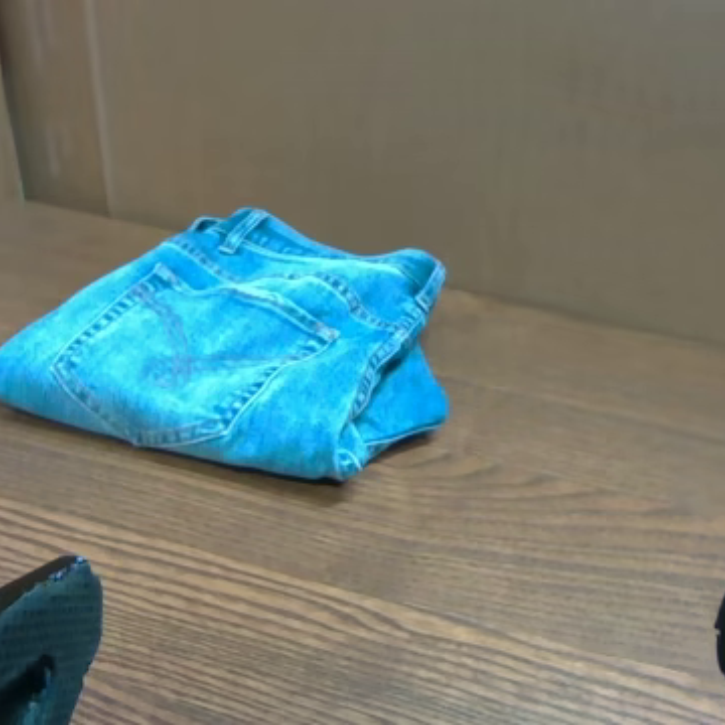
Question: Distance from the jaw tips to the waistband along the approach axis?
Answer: 0.427 m

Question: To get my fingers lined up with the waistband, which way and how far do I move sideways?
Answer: 0.125 m left

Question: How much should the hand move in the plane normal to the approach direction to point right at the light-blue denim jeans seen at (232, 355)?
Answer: 0.111 m left; 0.098 m down

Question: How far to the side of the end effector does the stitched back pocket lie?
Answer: 0.138 m left

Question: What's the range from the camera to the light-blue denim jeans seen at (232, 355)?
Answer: 0.398 m

